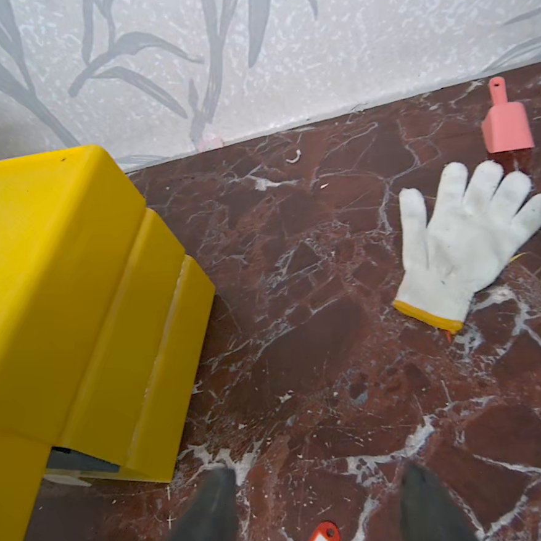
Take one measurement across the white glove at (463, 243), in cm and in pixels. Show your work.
True size ≈ 14.5 cm
Opposite edges: (400, 193), (499, 272)
Size in the image = √((499 - 400)² + (272 - 193)²) = 127 px
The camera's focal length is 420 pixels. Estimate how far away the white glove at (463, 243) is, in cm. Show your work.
Depth = focal length × true size / size in the image = 420 × 14.5 / 127 = 48.0 cm
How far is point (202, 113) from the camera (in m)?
0.67
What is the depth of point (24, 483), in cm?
25.3
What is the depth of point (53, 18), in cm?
55.5
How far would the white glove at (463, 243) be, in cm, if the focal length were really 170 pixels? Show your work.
Depth = focal length × true size / size in the image = 170 × 14.5 / 127 = 19.4 cm
